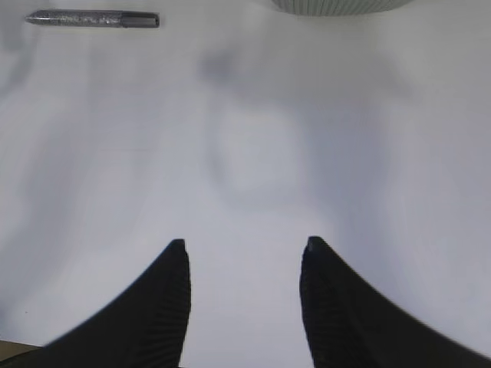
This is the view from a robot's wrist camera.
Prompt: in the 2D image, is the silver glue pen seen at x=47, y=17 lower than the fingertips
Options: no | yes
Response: no

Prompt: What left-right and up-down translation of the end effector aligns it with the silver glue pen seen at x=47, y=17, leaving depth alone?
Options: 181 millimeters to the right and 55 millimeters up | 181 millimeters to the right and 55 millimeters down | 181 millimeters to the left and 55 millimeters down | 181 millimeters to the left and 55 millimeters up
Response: 181 millimeters to the left and 55 millimeters up

